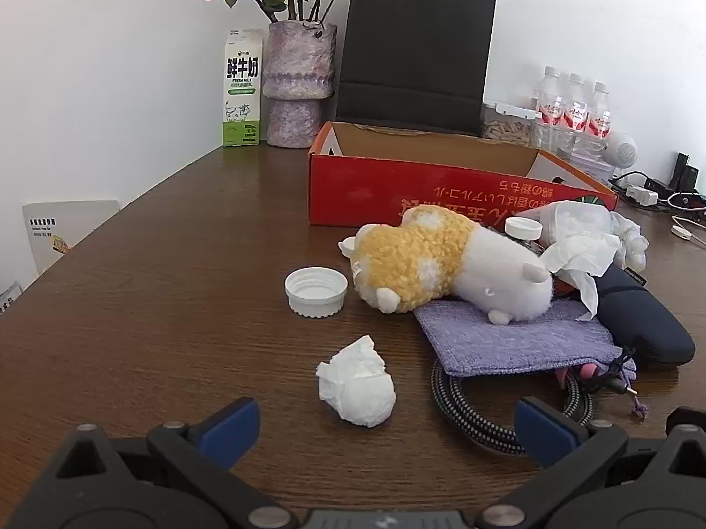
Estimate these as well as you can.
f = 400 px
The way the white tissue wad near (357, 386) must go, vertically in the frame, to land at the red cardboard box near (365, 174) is up.
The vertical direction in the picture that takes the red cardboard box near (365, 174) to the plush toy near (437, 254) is down.
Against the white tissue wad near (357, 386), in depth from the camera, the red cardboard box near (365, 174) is farther.
